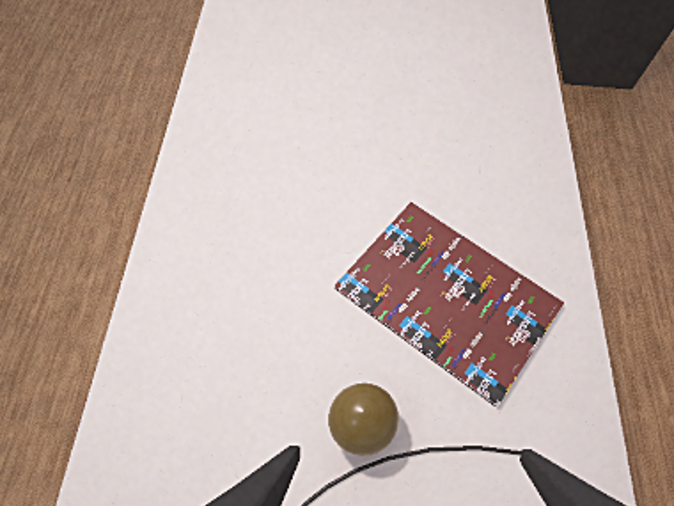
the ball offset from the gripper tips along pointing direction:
218 millimetres
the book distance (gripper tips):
347 millimetres
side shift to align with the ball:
30 millimetres to the left
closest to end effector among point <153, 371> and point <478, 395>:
point <478, 395>
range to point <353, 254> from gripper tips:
382 millimetres
